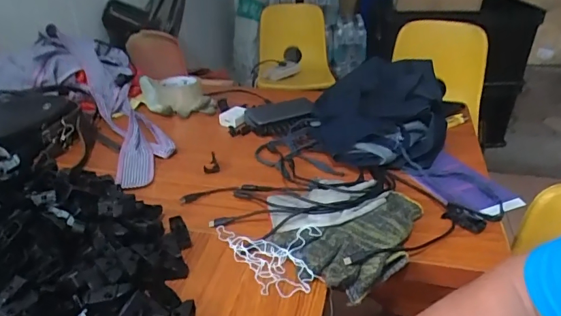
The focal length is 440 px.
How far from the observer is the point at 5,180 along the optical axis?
21.70 inches

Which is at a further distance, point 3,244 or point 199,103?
point 199,103

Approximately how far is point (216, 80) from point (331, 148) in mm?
1177

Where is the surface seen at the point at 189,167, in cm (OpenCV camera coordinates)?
(-14.2, 1.5, 69.3)

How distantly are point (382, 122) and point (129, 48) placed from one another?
104.7cm

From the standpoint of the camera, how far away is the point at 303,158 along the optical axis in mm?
717

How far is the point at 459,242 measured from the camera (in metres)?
0.54

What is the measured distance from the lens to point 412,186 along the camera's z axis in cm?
63.2

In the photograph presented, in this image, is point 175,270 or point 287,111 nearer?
point 175,270

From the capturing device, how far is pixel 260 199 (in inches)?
23.81

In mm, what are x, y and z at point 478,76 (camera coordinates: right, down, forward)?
(809, -333, 1818)

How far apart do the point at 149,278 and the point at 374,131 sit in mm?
406

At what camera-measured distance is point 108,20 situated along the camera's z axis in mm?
1551

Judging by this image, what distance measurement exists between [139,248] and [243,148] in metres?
0.31

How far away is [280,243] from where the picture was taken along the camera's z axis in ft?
1.68

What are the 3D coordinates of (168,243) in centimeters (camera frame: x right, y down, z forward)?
(-12.8, 9.8, 50.9)

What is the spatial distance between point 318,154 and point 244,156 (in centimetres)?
12.2

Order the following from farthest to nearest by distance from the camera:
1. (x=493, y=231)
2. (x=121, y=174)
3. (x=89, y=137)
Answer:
(x=89, y=137) > (x=121, y=174) > (x=493, y=231)

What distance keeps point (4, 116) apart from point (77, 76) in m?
0.16

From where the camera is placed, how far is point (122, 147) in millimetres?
722

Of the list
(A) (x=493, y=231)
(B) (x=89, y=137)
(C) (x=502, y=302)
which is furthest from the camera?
(B) (x=89, y=137)

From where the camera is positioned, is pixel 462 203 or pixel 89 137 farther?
pixel 89 137

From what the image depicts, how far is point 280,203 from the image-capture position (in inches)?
22.76
